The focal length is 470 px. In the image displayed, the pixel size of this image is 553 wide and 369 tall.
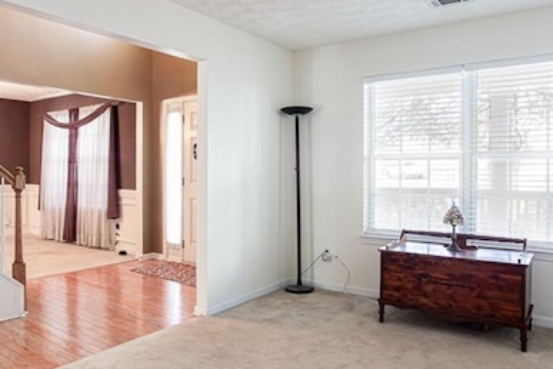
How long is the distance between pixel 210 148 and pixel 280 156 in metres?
1.07

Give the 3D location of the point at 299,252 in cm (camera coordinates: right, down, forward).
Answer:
(22, 66, 471)

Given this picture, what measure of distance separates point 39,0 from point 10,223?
6949mm

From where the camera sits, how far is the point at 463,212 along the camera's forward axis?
4.00 meters

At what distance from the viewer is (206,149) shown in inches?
153

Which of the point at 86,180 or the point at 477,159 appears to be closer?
the point at 477,159

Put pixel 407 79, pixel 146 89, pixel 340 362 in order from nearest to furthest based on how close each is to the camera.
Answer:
pixel 340 362
pixel 407 79
pixel 146 89

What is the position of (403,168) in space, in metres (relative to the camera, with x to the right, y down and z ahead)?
(1.15, -0.15, 4.30)

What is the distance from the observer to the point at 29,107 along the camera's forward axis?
864 centimetres

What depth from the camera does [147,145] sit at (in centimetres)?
637

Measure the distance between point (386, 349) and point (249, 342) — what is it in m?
0.92

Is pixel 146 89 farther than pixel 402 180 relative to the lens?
Yes

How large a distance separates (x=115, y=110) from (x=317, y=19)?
4.08 meters

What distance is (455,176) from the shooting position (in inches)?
159

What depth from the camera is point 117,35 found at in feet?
10.1

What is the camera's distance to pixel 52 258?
21.2 ft

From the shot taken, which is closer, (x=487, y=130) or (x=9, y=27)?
(x=487, y=130)

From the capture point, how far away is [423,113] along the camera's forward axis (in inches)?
165

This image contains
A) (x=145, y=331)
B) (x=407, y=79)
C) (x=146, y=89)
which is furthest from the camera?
(x=146, y=89)

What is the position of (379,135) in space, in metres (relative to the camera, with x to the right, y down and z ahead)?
(0.96, -0.47, 4.43)

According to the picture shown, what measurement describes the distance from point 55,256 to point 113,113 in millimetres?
2167

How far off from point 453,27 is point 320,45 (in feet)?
4.12

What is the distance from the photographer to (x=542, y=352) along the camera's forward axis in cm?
317
